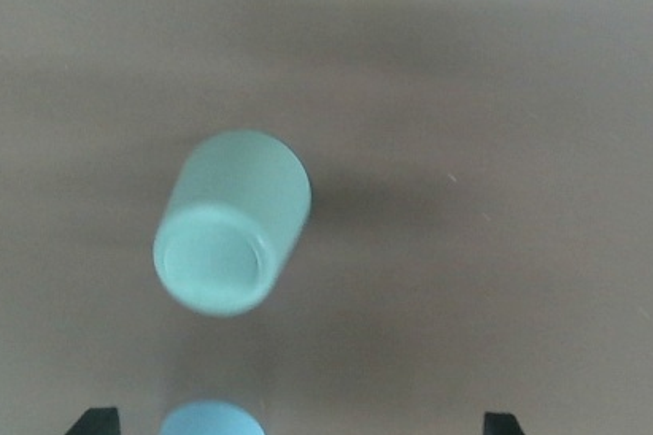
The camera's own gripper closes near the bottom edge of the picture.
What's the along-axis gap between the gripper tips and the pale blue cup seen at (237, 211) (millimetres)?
109 mm forward.
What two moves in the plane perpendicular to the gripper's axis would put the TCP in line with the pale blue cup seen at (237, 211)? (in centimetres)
It's 3.6 cm to the left and 4.3 cm up.
